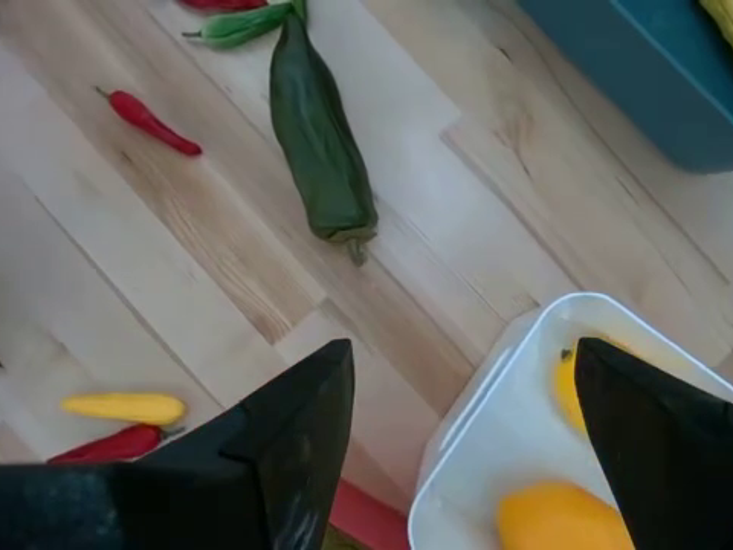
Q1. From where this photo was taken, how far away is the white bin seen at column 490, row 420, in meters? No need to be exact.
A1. 0.28

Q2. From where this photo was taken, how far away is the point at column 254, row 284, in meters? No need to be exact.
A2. 0.30

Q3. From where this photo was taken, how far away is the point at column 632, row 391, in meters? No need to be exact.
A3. 0.08

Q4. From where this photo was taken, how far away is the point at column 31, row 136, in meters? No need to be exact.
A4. 0.31

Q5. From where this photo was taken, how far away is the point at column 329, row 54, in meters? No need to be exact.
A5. 0.30

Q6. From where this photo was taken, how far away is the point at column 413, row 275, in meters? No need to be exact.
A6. 0.29

